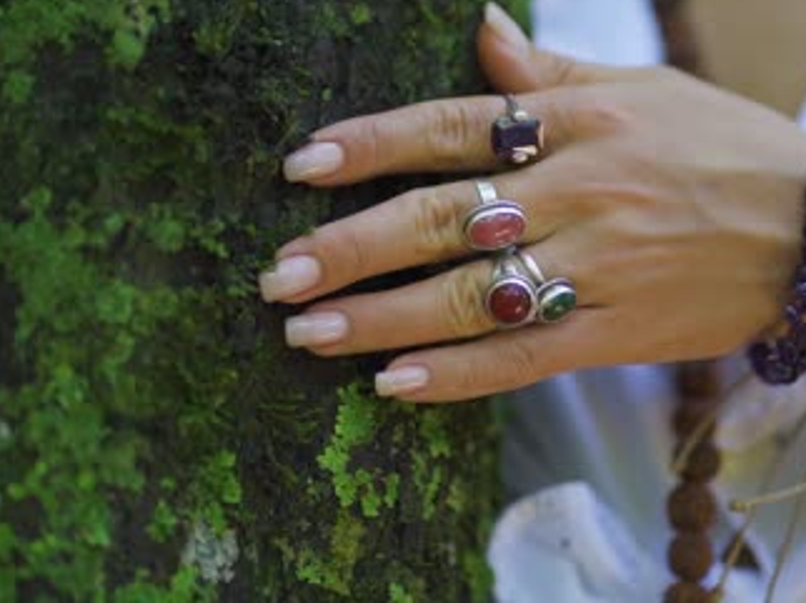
(1) How far does the ring at (x=551, y=293) lie from the point of view of this shot (cm)? A rough figure will do. Leave out the unit.
Solution: 56
(2) Measured side to side, is the oval red stone ring at (x=511, y=293) larger than 4.4 centimeters? Answer yes or no.
Solution: no
(3) What depth does the camera see the oval red stone ring at (x=511, y=293) at (cm)? A rough figure will do. Leave out the unit.
Solution: 56
